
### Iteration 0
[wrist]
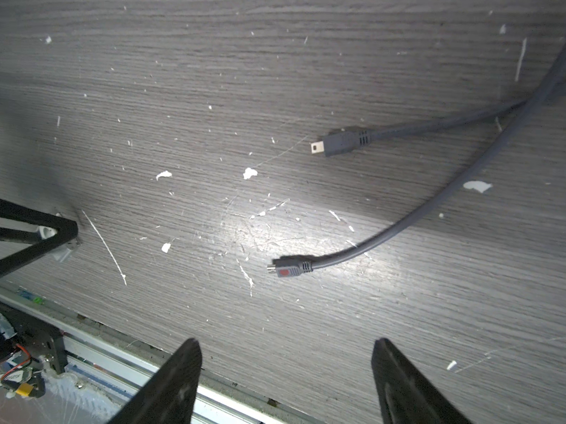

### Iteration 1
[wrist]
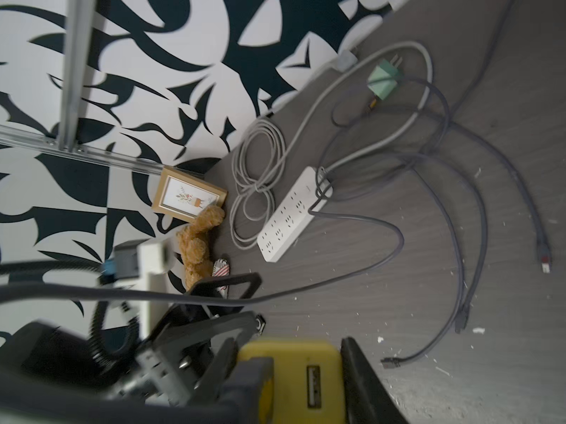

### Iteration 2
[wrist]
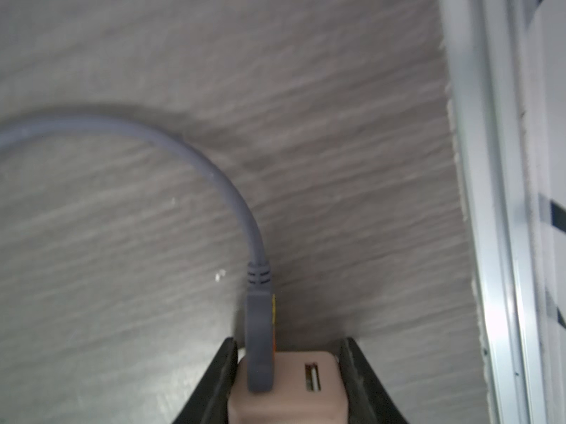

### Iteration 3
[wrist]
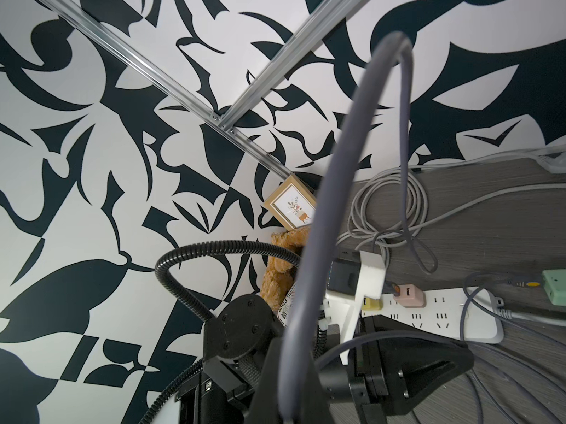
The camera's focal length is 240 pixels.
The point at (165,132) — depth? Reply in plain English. Depth: 0.696 meters.
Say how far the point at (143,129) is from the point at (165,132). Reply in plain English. It's about 0.054 meters.
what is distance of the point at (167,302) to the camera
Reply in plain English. It's roughly 0.684 meters from the lens.
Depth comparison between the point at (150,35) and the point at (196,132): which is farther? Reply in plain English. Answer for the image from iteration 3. The point at (196,132) lies farther out.
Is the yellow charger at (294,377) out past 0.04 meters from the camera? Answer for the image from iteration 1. yep
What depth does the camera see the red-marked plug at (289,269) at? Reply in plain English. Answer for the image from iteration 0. Maybe 0.171 meters.
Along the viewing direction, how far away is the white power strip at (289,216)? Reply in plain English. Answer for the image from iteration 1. About 0.519 meters.
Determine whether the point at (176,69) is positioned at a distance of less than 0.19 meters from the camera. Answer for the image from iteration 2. yep
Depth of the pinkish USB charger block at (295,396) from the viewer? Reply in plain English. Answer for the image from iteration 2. Looks like 0.069 meters.
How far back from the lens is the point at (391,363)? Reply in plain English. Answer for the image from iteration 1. Depth: 0.365 meters.
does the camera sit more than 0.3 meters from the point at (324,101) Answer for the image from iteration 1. yep
